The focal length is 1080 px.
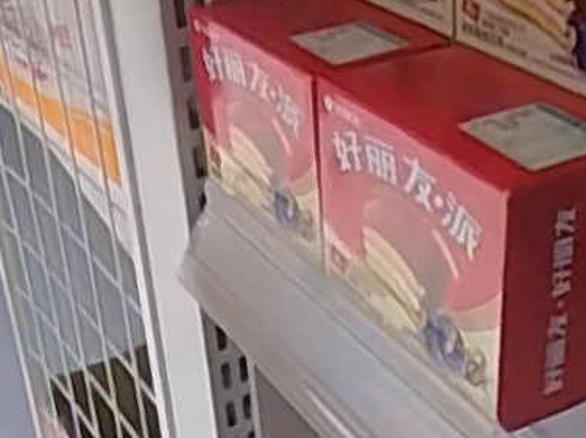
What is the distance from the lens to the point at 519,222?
310 mm

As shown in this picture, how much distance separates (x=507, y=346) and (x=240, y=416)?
28.5cm

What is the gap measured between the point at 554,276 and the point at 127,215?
351mm

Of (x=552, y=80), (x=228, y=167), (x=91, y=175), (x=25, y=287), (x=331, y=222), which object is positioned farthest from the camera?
(x=25, y=287)

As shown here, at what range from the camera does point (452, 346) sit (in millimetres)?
356

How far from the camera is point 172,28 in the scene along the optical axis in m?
0.483

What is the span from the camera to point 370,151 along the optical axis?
0.368m

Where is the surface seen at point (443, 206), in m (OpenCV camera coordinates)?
(0.047, -0.004, 0.337)

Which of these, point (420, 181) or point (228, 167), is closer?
point (420, 181)

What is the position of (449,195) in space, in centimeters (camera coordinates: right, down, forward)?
(4.8, -0.7, 33.0)

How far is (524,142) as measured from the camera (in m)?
0.329

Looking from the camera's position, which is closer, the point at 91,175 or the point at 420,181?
the point at 420,181

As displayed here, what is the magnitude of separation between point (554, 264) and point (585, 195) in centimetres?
2.2

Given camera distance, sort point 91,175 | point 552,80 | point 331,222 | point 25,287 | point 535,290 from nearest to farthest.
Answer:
1. point 535,290
2. point 552,80
3. point 331,222
4. point 91,175
5. point 25,287

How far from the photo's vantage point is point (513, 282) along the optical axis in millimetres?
320

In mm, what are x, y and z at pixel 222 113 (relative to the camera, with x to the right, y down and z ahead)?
(-31, -47, 474)

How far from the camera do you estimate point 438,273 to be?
355 mm

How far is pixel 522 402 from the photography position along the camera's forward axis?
342 millimetres

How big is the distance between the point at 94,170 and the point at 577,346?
1.253ft

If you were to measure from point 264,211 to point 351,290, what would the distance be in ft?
0.227

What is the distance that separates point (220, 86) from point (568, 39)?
0.543 ft

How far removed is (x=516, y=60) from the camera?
15.05 inches

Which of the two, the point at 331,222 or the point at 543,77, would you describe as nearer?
the point at 543,77
